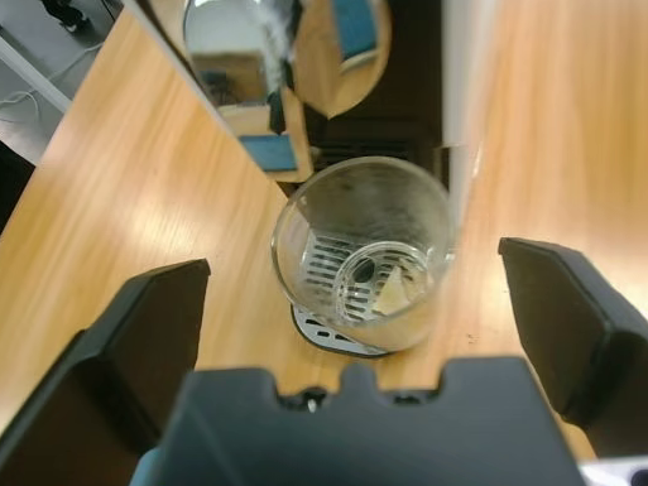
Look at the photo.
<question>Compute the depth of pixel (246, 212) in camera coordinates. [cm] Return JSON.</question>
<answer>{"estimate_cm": 30.6}</answer>
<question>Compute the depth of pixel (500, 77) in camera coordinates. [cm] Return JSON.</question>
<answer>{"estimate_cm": 28.8}</answer>
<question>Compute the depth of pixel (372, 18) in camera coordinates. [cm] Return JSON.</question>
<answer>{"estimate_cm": 9.6}</answer>
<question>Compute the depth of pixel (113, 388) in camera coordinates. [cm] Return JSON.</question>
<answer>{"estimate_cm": 7.4}</answer>
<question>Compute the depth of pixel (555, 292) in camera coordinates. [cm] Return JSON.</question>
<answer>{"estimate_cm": 8.6}</answer>
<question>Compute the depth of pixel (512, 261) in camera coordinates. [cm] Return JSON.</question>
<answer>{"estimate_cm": 10.9}</answer>
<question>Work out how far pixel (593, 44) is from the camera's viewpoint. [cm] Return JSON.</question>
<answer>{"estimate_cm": 27.6}</answer>
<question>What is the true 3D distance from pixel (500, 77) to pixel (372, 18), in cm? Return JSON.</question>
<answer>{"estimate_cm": 23.8}</answer>
